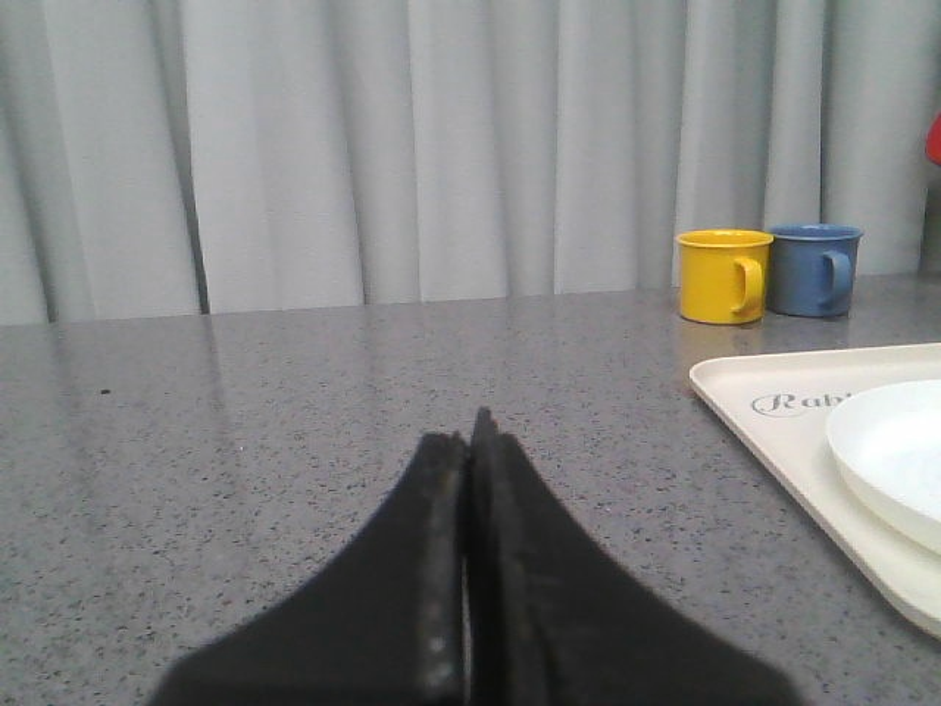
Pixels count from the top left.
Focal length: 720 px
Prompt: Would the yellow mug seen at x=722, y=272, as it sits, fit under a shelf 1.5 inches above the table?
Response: nope

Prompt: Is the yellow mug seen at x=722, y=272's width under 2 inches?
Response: nope

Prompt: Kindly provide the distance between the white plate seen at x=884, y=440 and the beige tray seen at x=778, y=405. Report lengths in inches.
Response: roughly 2.7 inches

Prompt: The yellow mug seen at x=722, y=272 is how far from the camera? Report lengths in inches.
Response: roughly 22.7 inches

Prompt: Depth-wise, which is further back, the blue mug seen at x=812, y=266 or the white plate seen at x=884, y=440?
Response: the blue mug

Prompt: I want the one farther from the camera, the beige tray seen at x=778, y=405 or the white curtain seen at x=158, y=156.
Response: the white curtain

